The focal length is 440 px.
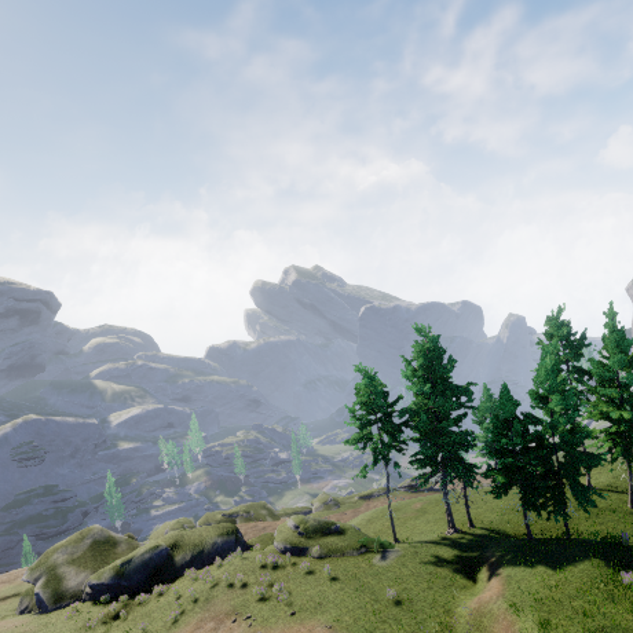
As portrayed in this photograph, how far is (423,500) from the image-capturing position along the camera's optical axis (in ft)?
123

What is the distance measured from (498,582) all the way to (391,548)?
328 inches

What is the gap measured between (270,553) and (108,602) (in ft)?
45.5

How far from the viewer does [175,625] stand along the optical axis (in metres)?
24.5

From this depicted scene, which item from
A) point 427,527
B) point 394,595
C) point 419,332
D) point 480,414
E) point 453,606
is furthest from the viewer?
point 480,414

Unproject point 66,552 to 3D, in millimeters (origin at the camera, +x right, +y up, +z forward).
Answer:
(-21748, -20929, 37430)

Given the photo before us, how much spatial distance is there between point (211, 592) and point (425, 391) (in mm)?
18221

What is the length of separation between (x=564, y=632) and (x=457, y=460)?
40.3 ft

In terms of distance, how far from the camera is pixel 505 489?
22.9 m

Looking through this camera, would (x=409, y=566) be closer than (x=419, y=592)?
No

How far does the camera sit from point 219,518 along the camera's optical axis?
191 feet

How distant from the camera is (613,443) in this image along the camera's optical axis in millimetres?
26285

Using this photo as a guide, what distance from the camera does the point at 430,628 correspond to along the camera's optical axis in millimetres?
18561

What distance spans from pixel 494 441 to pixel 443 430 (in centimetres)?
354

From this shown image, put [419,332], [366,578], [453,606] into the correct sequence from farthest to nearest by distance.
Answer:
[419,332] → [366,578] → [453,606]

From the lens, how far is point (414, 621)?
1918cm

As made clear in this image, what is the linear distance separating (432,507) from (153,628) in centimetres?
2205

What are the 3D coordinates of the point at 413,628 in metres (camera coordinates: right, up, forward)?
(4.44, -14.37, 18.75)

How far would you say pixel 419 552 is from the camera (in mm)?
25210

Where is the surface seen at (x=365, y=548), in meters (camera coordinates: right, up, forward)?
(3.12, -14.90, 26.56)

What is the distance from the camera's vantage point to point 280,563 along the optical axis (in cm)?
2656

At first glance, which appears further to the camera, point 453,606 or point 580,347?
point 580,347

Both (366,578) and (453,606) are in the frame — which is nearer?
(453,606)
